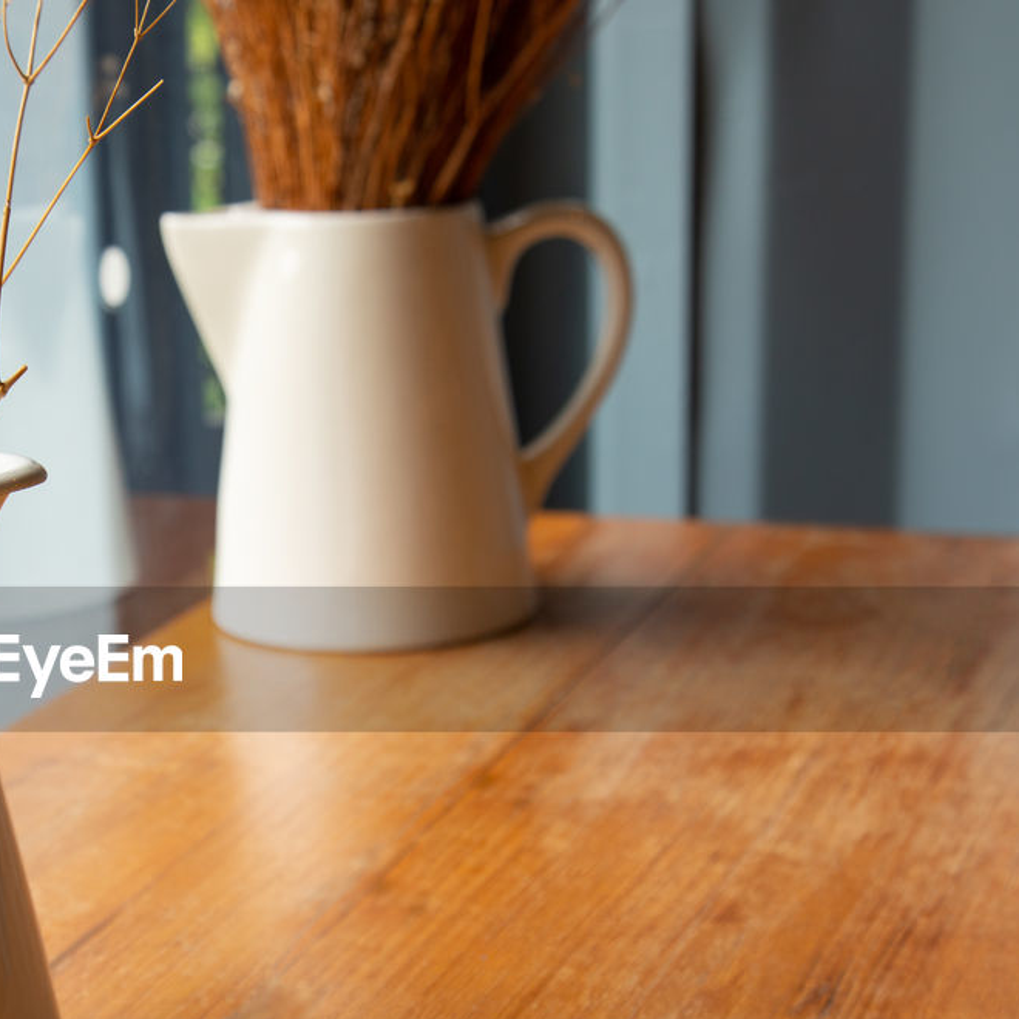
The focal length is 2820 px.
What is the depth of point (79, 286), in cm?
162.1
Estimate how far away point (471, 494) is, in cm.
127.8
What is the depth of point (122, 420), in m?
1.68
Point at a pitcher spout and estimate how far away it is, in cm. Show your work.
Location: (215, 274)
Edge pixels: (210, 212), (226, 385)
Span in the image = √((226 − 210)² + (385 − 212)²) = 174 px
Real span ≈ 7.8 cm
Depth = focal length × real span ÷ span in the image = 2820 × 7.8 ÷ 174 = 126.4 cm
